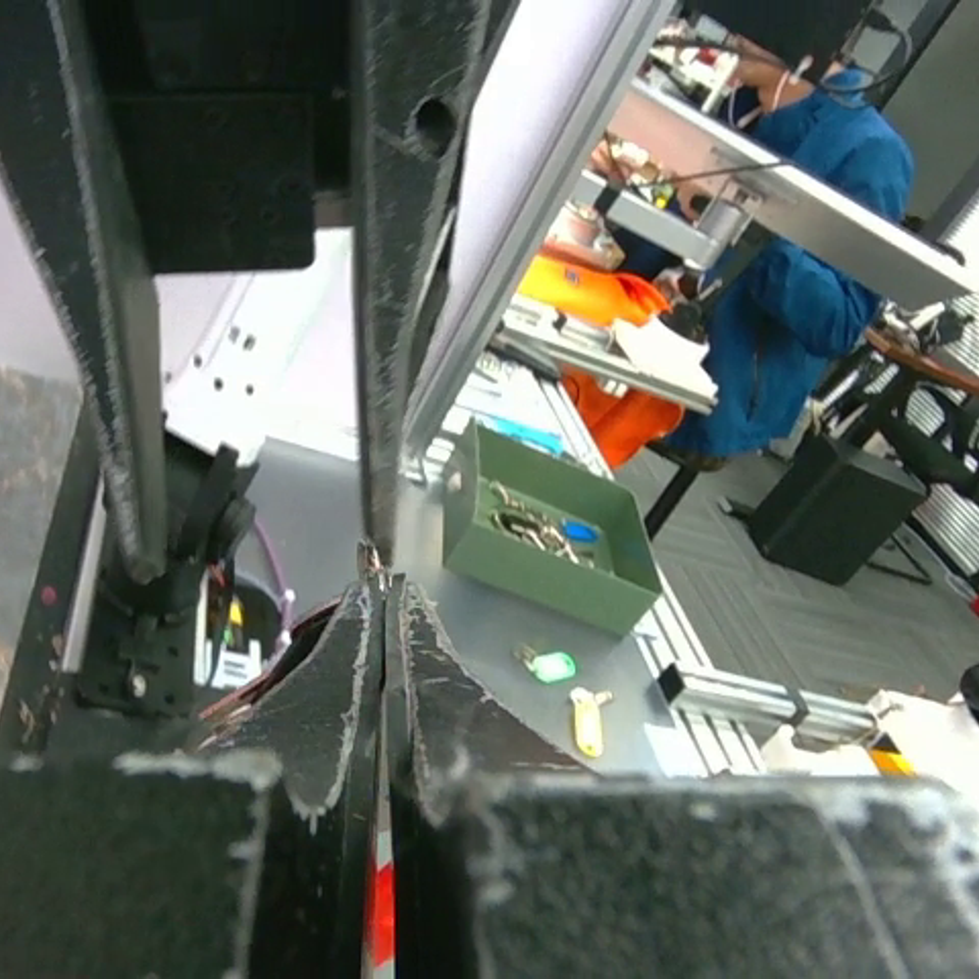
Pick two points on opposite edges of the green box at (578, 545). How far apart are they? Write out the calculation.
True size ≈ 22.3 cm
Edges: (445, 488), (656, 579)
Size in pixels = √((656 − 445)² + (579 − 488)²) = 230 px
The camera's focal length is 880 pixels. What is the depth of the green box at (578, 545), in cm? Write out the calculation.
Distance = focal length × true size ÷ size in pixels = 880 × 22.3 ÷ 230 = 85.3 cm
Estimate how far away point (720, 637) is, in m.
2.51
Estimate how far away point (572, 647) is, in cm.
78.0
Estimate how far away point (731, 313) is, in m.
1.46
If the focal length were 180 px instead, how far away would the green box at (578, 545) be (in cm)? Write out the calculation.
Distance = focal length × true size ÷ size in pixels = 180 × 22.3 ÷ 230 = 17.5 cm
